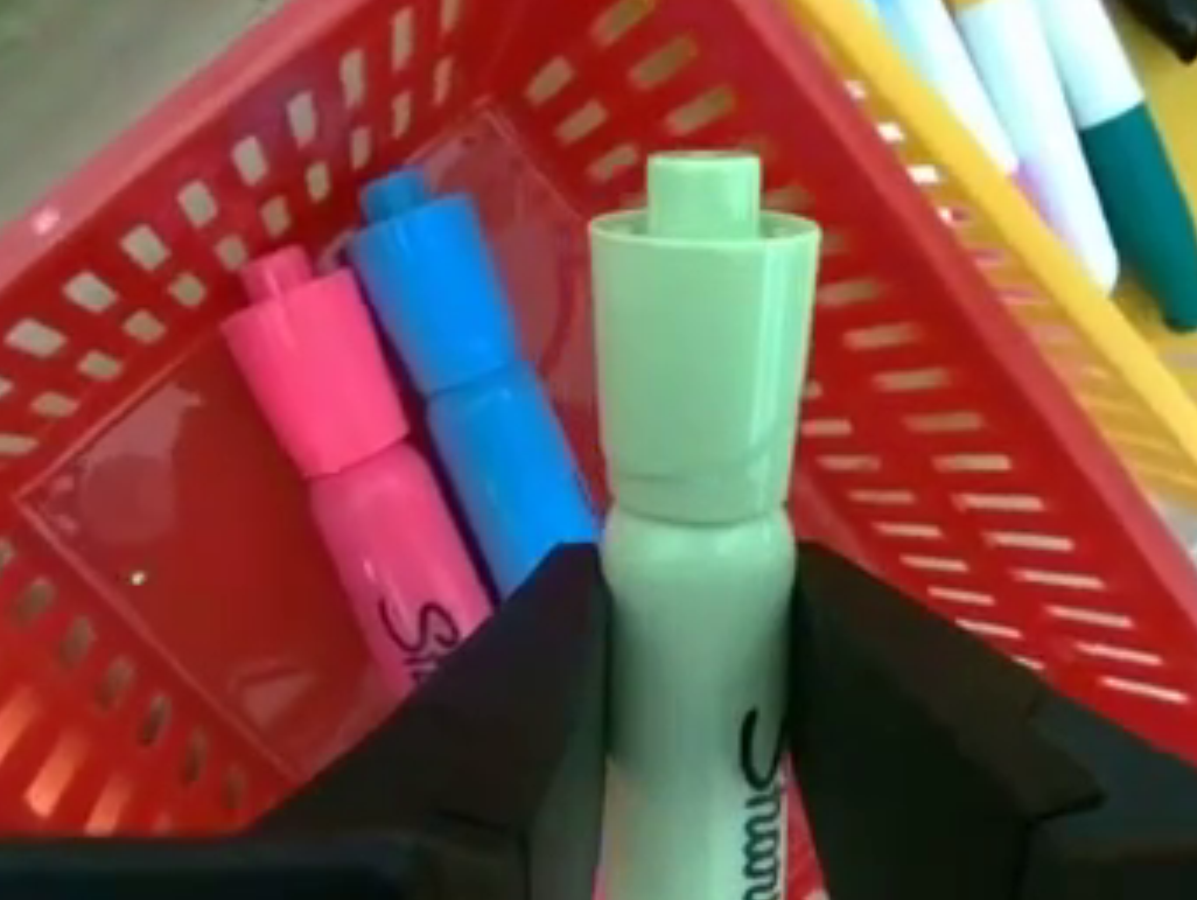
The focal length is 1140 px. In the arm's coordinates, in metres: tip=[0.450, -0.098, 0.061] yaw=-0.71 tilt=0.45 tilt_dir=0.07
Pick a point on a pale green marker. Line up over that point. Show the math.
Pale green marker: pixel (694, 551)
Going straight down, the gripper lands at: (542, 517)
Offset right in the image ≈ -0.009 m (as if seen from straight overhead; perspective puts the point's pixel right of the landing spot)
Offset up in the image ≈ 0.007 m (as if seen from straight overhead; perspective puts the point's pixel below the landing spot)
Image right, in the arm's axes = (cos(yaw), sin(yaw)) = (cos(-0.71), sin(-0.71)) = (0.758, -0.652)
Image up, in the arm's axes = (-sin(yaw), cos(yaw)) = (0.652, 0.758)
Move = offset right × image right + offset up × image up = -0.009 × (0.758, -0.652) + 0.007 × (0.652, 0.758) = (-0.002, 0.011) m
Goal = tip + move = (0.450, -0.098) + (-0.002, 0.011) = (0.448, -0.087) m
Length of the move = √((-0.002)² + 0.011²) = 0.011 m
Lined up to begin with (within 0.02 m)? 0.011 < 0.02, so yes
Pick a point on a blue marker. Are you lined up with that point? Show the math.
Blue marker: pixel (463, 393)
Going straight down, the gripper lands at: (542, 517)
Offset right in the image ≈ -0.010 m
Offset up in the image ≈ 0.016 m
Image right, in the arm's axes = (cos(yaw), sin(yaw)) = (cos(-0.71), sin(-0.71)) = (0.758, -0.652)
Image up, in the arm's axes = (-sin(yaw), cos(yaw)) = (0.652, 0.758)
Move = offset right × image right + offset up × image up = -0.010 × (0.758, -0.652) + 0.016 × (0.652, 0.758) = (0.003, 0.019) m
Goal = tip + move = (0.450, -0.098) + (0.003, 0.019) = (0.453, -0.079) m
Length of the move = √(0.003² + 0.019²) = 0.019 m
Lined up (within 0.02 m)? 0.019 < 0.02, so yes
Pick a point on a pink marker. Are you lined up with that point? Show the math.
Pink marker: pixel (327, 428)
Going straight down, the gripper lands at: (542, 517)
Offset right in the image ≈ -0.027 m
Offset up in the image ≈ 0.012 m
Image right, in the arm's axes = (cos(yaw), sin(yaw)) = (cos(-0.71), sin(-0.71)) = (0.758, -0.652)
Image up, in the arm's axes = (-sin(yaw), cos(yaw)) = (0.652, 0.758)
Move = offset right × image right + offset up × image up = -0.027 × (0.758, -0.652) + 0.012 × (0.652, 0.758) = (-0.013, 0.027) m
Goal = tip + move = (0.450, -0.098) + (-0.013, 0.027) = (0.437, -0.071) m
Length of the move = √((-0.013)² + 0.027²) = 0.030 m
Lined up (within 0.02 m)? 0.030 ≥ 0.02, so no
